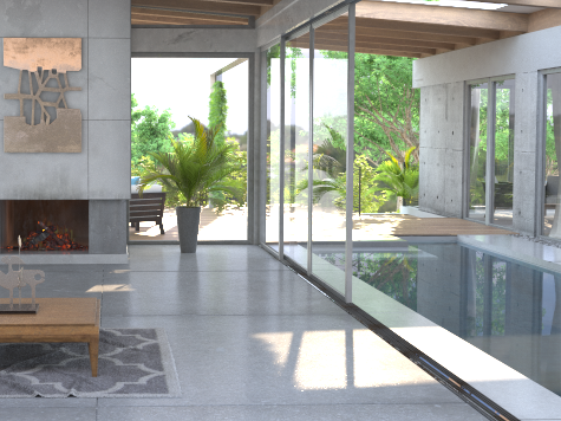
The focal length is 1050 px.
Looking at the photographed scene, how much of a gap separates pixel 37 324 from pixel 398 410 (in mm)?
2286

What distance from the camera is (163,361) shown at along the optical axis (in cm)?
712

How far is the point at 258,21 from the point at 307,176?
3455 mm

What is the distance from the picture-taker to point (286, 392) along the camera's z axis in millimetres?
6407

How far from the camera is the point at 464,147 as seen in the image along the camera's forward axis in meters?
19.2

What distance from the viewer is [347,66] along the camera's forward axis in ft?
31.7

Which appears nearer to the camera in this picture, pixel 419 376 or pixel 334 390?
pixel 334 390

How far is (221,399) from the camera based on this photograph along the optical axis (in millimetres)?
6189

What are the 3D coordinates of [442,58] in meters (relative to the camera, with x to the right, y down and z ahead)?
(3.04, -2.88, 20.34)

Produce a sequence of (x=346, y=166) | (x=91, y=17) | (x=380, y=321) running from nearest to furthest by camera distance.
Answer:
(x=380, y=321) < (x=346, y=166) < (x=91, y=17)

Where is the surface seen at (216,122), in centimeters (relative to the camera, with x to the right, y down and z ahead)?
(-89, -123, 1462)

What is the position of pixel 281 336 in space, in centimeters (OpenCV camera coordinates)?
(0, 97, 815)

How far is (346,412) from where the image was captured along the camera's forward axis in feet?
19.6

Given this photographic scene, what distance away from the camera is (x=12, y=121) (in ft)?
39.5

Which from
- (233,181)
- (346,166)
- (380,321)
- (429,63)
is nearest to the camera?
(380,321)

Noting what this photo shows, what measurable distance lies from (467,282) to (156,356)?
5.38 m

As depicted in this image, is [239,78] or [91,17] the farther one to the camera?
[239,78]

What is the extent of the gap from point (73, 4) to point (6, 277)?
588 centimetres

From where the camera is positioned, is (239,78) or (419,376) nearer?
(419,376)

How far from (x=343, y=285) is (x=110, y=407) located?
4.32 m

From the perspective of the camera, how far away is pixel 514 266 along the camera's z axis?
13231mm

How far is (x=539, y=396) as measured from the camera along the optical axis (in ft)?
21.3

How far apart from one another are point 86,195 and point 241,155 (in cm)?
305
